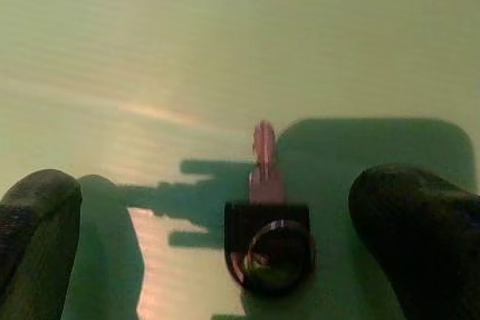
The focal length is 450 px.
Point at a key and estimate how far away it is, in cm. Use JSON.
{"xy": [266, 219], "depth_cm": 9.6}
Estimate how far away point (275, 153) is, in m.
0.111
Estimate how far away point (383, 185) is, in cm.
9.1
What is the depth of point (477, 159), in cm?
11.2
